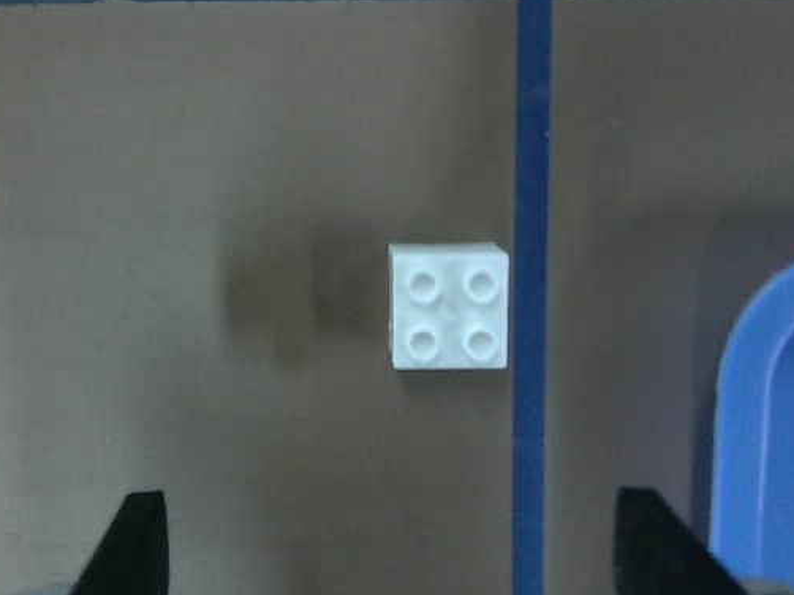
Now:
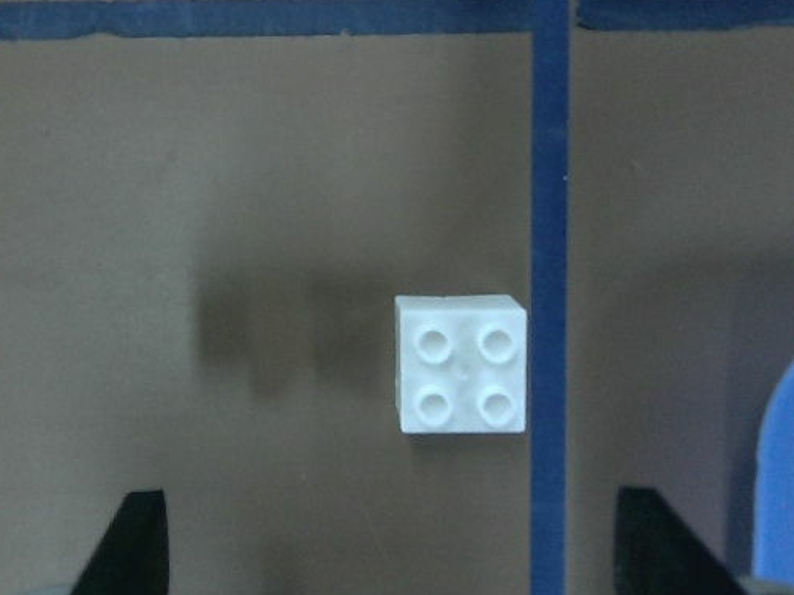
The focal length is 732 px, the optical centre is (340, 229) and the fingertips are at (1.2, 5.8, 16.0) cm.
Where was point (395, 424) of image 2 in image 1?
[388, 362]
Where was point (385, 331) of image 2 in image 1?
[380, 277]
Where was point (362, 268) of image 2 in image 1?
[361, 218]
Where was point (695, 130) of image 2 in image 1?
[668, 90]
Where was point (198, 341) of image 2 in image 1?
[207, 286]
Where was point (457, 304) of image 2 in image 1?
[446, 250]
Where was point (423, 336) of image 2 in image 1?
[413, 278]
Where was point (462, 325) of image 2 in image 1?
[450, 268]
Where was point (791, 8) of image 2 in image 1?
out of view
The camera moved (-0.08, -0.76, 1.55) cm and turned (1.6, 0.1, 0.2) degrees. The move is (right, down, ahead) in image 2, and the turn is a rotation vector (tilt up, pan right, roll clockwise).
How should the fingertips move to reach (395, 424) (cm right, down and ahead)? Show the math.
Match in image 1: (388, 362)
Lens distortion: small
Corrected for the turn = (388, 362) rotated by (-1.6, -0.1, -0.2) degrees = (387, 383)
Disparity in y = 383 - 424 = -41 px
Pixels from centre = 383 - 229 = 154 px
Depth = (focal length * move down - pixels from centre * move ahead) / disparity = (732 * (-0.76) - 154 * 1.55) / (-41) = (-556.32 - 238.7) / (-41) = -795.02 / (-41) = 19.4 cm
Right of the camera = (x - centre x) * depth / focal length = (395 - 340) * 19.4 / 732 = 1.5 cm
Down from the camera = (y - centre y) * depth / focal length = (424 - 229) * 19.4 / 732 = 5.2 cm
Offset = (right, down, depth) - fingertips = (1.5, 5.2, 19.4) - (1.2, 5.8, 16.0) = (0.3, -0.6, 3.4) cm
Would the fingertips close on that exact spot? no
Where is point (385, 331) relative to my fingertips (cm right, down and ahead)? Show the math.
Match in image 1: (380, 277)
Lens distortion: small
Corrected for the turn = (380, 277) rotated by (-1.6, -0.1, -0.2) degrees = (379, 297)
Disparity in y = 297 - 331 = -34 px
Pixels from centre = 297 - 229 = 68 px
Depth = (focal length * move down - pixels from centre * move ahead) / disparity = (732 * (-0.76) - 68 * 1.55) / (-34) = (-556.32 - 105.4) / (-34) = -661.72 / (-34) = 19.5 cm
Right of the camera = (x - centre x) * depth / focal length = (385 - 340) * 19.5 / 732 = 1.2 cm
Down from the camera = (y - centre y) * depth / focal length = (331 - 229) * 19.5 / 732 = 2.7 cm
Offset = (right, down, depth) - fingertips = (1.2, 2.7, 19.5) - (1.2, 5.8, 16.0) = (0.0, -3.1, 3.5) cm
Would the fingertips close on that exact spot? no
